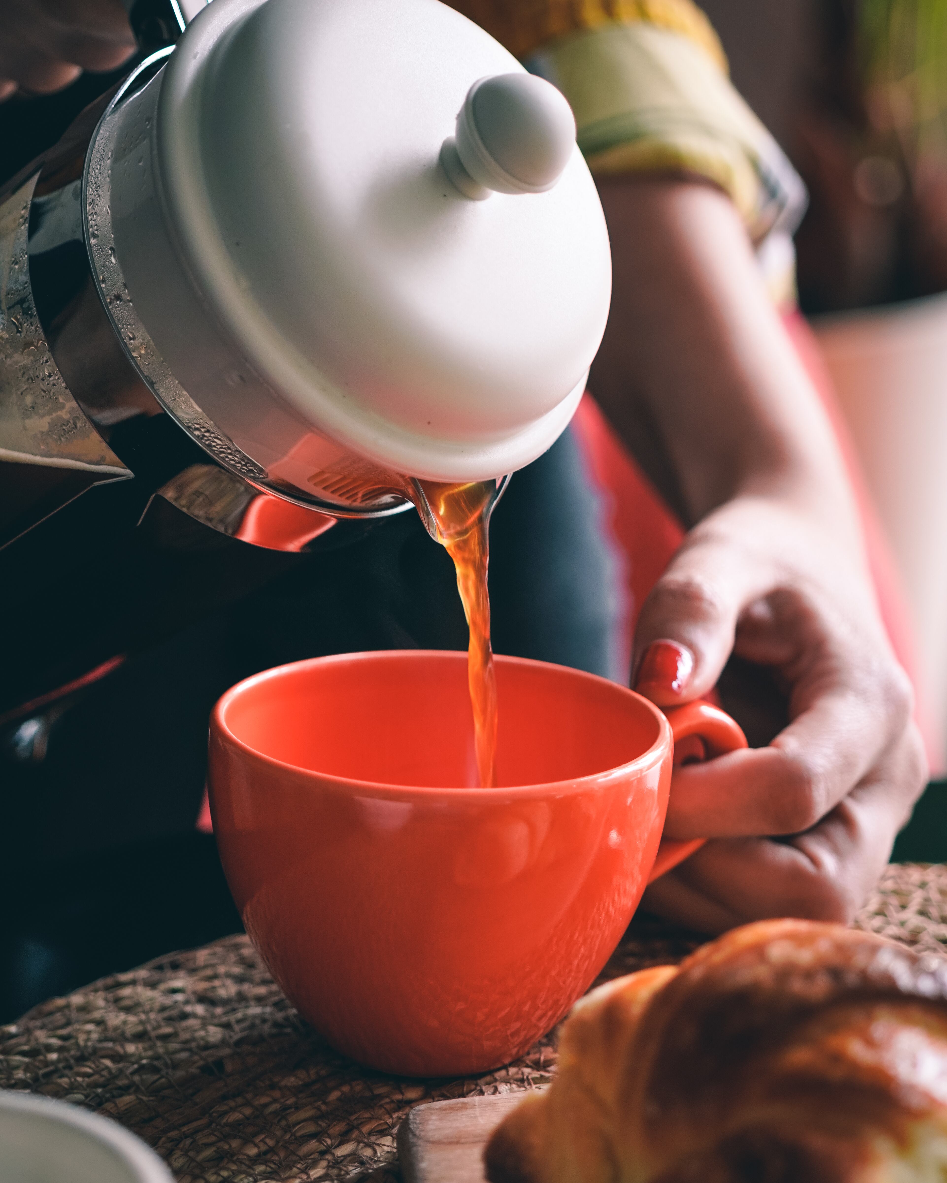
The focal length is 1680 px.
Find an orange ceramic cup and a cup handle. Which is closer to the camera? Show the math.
Orange ceramic cup: at (437, 848), depth ≈ 31.6 cm
Cup handle: at (714, 744), depth ≈ 38.5 cm
Comparison: 31.6 < 38.5
Closer: orange ceramic cup
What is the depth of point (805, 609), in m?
0.43
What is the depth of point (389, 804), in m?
0.31
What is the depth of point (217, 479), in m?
0.32
